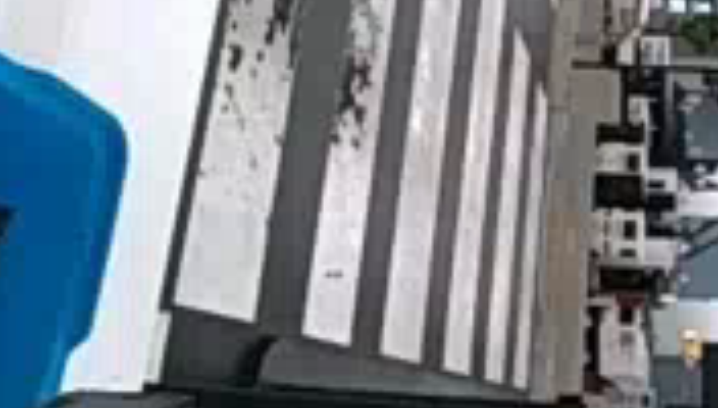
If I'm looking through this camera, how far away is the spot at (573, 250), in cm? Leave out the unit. 761.5
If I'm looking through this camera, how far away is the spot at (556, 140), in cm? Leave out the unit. 723.6
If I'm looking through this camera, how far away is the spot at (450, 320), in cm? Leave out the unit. 441.8
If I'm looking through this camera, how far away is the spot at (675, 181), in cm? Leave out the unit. 1005.3
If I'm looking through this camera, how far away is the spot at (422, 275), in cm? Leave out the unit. 392.8
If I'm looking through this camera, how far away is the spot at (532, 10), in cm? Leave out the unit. 611.2
